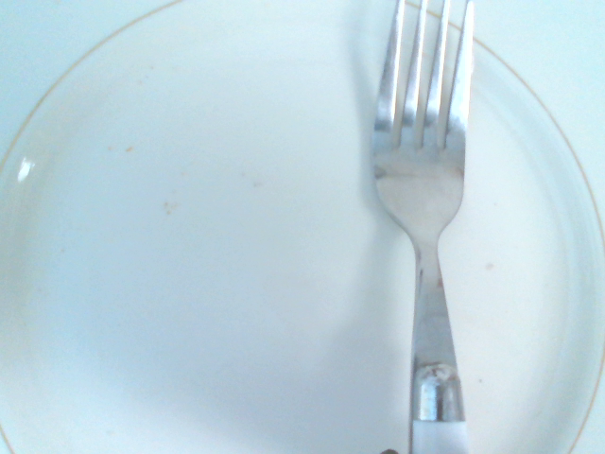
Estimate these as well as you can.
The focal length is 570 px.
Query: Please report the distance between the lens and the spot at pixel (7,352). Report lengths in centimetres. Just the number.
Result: 15.6
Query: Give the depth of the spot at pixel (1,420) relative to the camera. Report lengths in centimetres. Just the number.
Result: 15.3
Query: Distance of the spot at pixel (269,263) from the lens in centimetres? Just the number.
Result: 16.4
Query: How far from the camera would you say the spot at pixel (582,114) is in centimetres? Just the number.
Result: 17.3
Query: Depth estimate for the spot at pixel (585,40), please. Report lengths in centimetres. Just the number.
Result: 17.6
